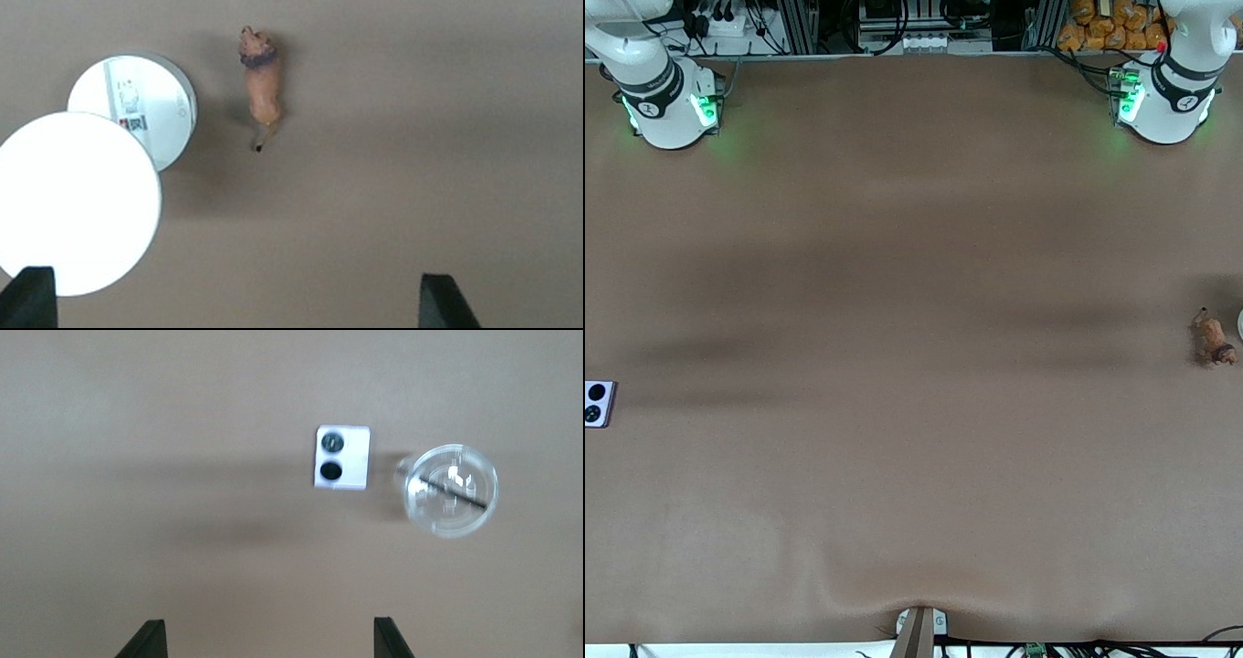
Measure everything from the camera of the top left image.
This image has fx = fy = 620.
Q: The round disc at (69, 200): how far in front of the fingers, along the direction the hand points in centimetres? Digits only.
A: 23.3
